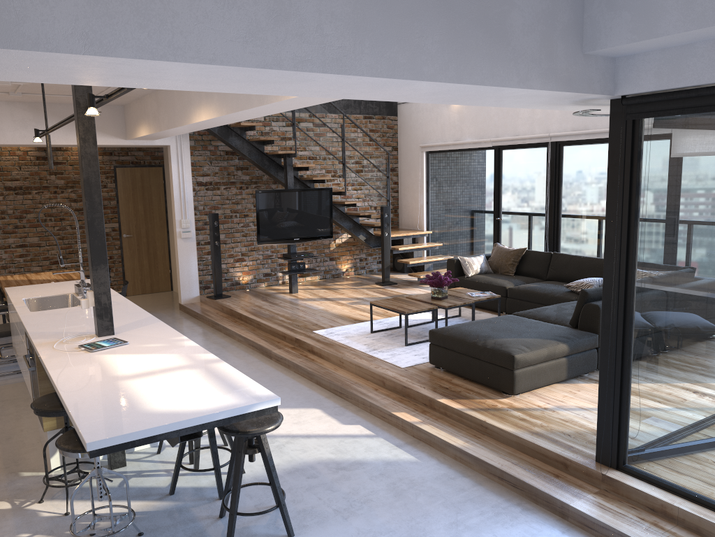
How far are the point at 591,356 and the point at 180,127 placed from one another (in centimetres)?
460

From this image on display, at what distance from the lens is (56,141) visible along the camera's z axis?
25.7ft

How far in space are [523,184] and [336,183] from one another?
10.1 feet

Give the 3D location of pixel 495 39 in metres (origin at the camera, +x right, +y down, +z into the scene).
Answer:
(0.59, -1.02, 2.65)

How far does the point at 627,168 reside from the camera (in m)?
3.26

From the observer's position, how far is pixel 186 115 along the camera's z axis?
20.2 feet

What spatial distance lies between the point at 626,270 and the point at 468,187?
6284mm

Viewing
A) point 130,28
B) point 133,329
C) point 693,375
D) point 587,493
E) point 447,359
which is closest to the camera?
point 130,28

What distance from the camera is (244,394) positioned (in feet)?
9.37

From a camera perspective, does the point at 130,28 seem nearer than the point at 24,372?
Yes

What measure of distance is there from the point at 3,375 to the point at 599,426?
219 inches

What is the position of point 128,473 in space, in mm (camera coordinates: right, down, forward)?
(-1496, 1279, 4051)

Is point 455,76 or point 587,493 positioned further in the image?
point 587,493

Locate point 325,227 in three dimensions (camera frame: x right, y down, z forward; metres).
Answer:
(-0.46, -0.74, 9.04)

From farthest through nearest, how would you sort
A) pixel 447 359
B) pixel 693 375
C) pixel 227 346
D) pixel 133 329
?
pixel 227 346, pixel 447 359, pixel 133 329, pixel 693 375

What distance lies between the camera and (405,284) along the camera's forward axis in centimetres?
953

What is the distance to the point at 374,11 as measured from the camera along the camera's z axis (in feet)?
7.58

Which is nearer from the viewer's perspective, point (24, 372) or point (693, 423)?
point (693, 423)

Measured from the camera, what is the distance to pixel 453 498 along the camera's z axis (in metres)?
3.64

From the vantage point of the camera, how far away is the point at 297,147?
9683mm

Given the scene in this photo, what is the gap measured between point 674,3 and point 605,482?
246 centimetres

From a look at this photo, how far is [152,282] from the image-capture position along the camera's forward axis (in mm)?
10450

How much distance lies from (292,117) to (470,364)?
16.1 feet
